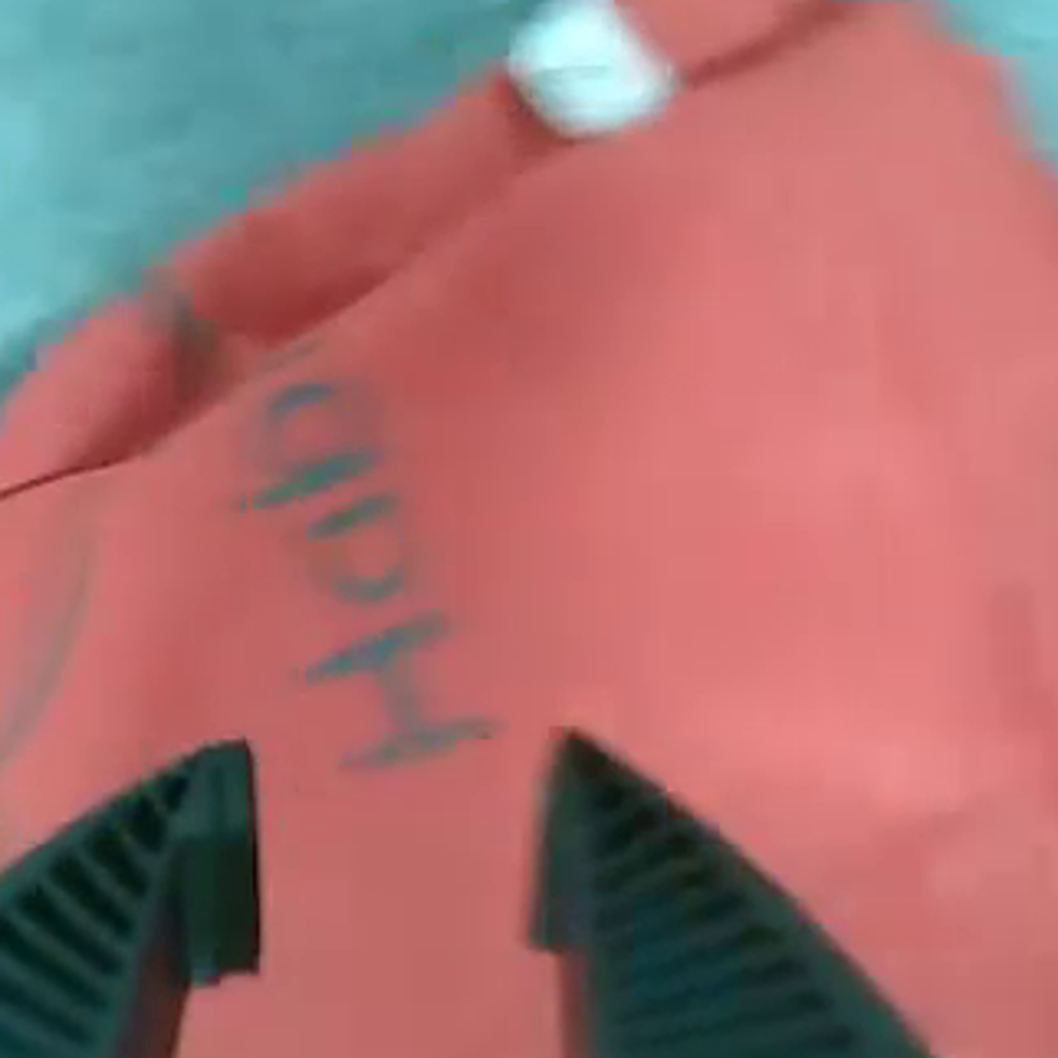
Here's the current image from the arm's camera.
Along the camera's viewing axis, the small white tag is 16.3 centimetres out.
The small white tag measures 1.3 centimetres across.
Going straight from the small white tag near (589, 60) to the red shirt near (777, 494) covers 5.4 centimetres.
